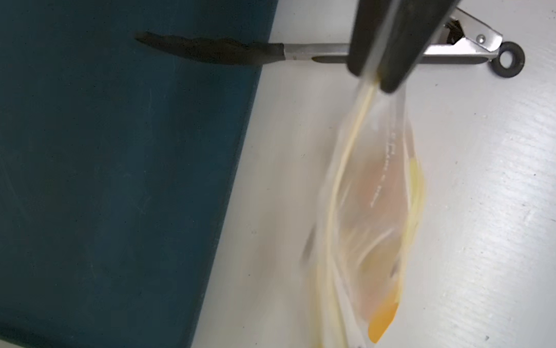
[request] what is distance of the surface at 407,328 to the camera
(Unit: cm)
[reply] 23.5cm
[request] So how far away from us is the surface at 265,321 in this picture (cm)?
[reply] 25.9cm
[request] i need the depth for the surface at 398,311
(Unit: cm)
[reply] 23.6cm
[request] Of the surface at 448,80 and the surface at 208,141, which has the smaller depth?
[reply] the surface at 448,80
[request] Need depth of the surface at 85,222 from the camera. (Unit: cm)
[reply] 28.4cm
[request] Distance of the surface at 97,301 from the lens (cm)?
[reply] 28.4cm
